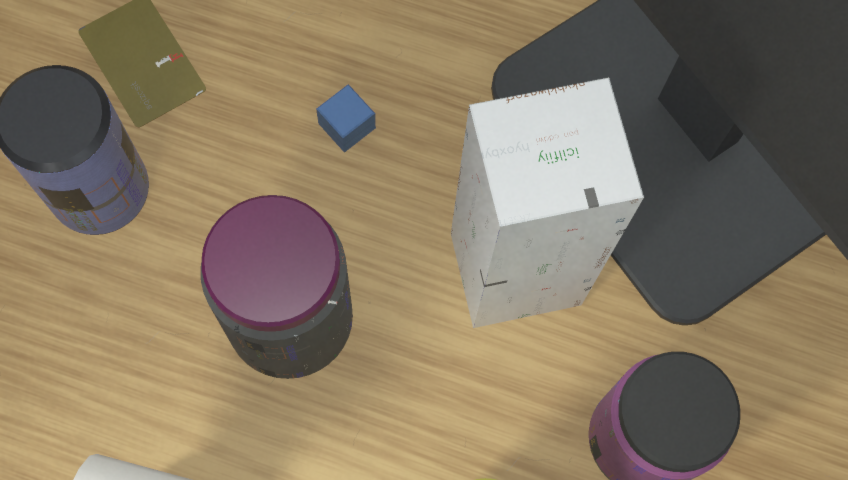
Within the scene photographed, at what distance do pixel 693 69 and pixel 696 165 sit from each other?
0.309 feet

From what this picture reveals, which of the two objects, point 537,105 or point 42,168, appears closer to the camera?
point 537,105

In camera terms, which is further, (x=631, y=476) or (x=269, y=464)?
(x=269, y=464)

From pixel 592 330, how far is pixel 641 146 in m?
0.129

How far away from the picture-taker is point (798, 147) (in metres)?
0.679

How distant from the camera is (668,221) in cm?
79.8

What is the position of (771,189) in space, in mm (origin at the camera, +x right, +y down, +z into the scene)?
(229, -33, 807)

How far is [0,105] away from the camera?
2.267ft

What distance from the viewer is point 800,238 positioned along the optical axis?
0.797m

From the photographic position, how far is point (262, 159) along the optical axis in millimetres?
815

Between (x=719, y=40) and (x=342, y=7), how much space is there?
0.920 ft

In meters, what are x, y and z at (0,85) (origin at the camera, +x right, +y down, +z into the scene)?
(-0.286, -0.104, 0.827)

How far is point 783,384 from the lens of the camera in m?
0.777

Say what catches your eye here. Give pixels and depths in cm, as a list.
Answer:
- block (346,118): 79.6 cm
- can (72,149): 68.4 cm

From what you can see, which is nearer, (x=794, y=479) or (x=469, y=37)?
(x=794, y=479)

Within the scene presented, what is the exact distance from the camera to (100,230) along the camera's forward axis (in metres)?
0.785

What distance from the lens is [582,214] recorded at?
0.596m

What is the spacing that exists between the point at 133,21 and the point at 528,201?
1.247ft
